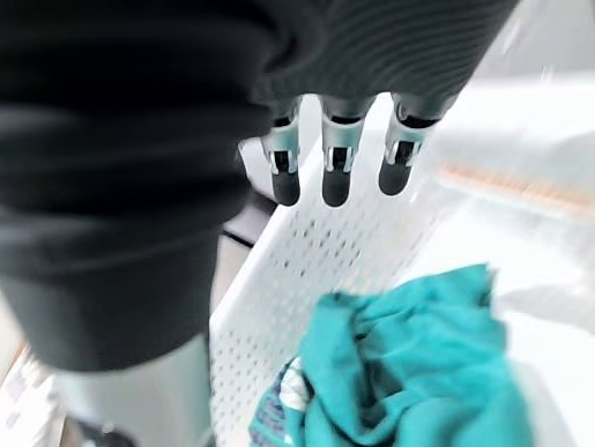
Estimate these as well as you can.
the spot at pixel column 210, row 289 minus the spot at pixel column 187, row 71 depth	28mm
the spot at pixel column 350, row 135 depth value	162mm
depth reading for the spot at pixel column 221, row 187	64mm
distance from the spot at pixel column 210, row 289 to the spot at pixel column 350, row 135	108mm
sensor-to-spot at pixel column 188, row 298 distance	71mm
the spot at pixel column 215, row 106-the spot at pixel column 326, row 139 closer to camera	the spot at pixel column 215, row 106
